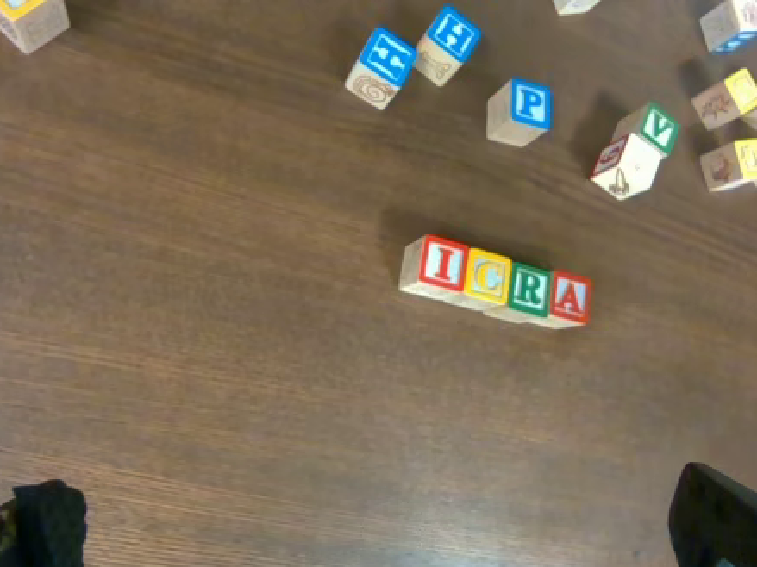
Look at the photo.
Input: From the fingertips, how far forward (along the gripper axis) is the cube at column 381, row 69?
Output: 294 mm
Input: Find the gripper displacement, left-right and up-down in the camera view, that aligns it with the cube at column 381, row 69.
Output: 13 mm right / 55 mm up
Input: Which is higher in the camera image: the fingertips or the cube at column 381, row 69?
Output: the cube at column 381, row 69
